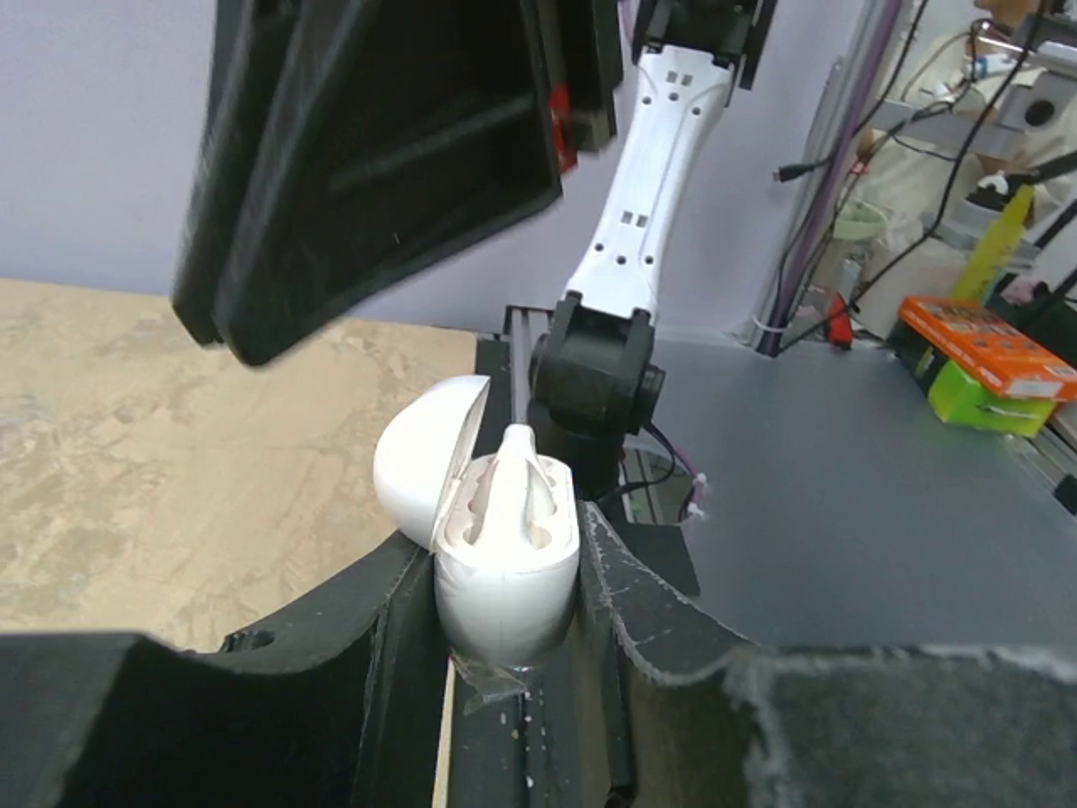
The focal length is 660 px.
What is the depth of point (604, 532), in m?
0.12
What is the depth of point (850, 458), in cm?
61.4
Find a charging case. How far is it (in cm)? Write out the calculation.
Pixel: (495, 520)
Endpoints: (428, 390), (554, 647)
Apparent size = √((554 − 428)² + (647 − 390)²) = 286 px
Actual size ≈ 5.0 cm
Depth = focal length × actual size ÷ apparent size = 660 × 5.0 ÷ 286 = 11.5 cm
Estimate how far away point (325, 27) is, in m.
0.11
